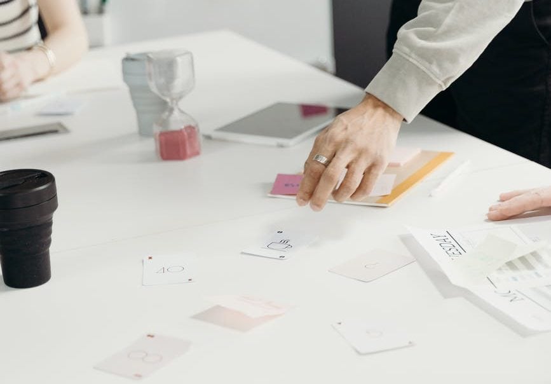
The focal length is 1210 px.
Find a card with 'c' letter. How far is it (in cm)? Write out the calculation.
Location: (372, 265)
Opposite edges: (330, 271), (414, 259)
Size in pixels = √((414 - 330)² + (271 - 259)²) = 85 px
Real size ≈ 9.1 cm
Depth = focal length × real size / size in pixels = 1210 × 9.1 / 85 = 129.5 cm
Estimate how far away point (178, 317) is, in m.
1.219
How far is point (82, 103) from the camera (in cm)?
195.1
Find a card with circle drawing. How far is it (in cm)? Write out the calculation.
Location: (145, 356)
Opposite edges: (95, 368), (189, 341)
Size in pixels = √((189 - 95)² + (368 - 341)²) = 98 px
Real size ≈ 9.4 cm
Depth = focal length × real size / size in pixels = 1210 × 9.4 / 98 = 116.1 cm
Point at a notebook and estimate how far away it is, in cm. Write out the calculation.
Location: (401, 177)
Opposite edges: (271, 196), (452, 154)
Size in pixels = √((452 - 271)² + (196 - 154)²) = 186 px
Real size ≈ 23.7 cm
Depth = focal length × real size / size in pixels = 1210 × 23.7 / 186 = 154.2 cm
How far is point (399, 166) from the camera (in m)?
1.551
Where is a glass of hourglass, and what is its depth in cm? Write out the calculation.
Location: (173, 90)
Opposite edges: (168, 51), (180, 159)
Size in pixels = √((180 - 168)² + (159 - 51)²) = 109 px
Real size ≈ 14.8 cm
Depth = focal length × real size / size in pixels = 1210 × 14.8 / 109 = 164.3 cm
